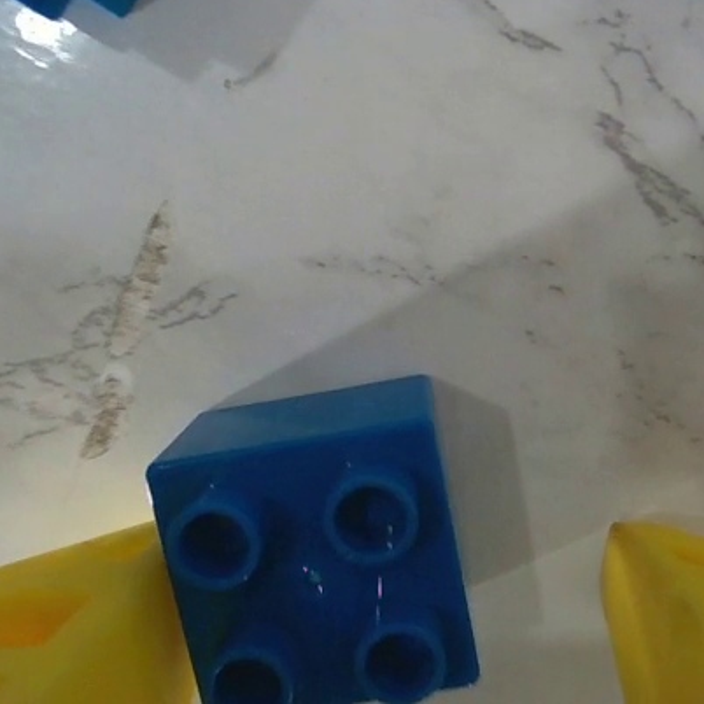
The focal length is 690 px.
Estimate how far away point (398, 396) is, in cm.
8.3
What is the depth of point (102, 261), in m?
0.09
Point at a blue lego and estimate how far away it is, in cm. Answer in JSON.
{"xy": [303, 512], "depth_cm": 7.4}
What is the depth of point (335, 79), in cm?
8.6
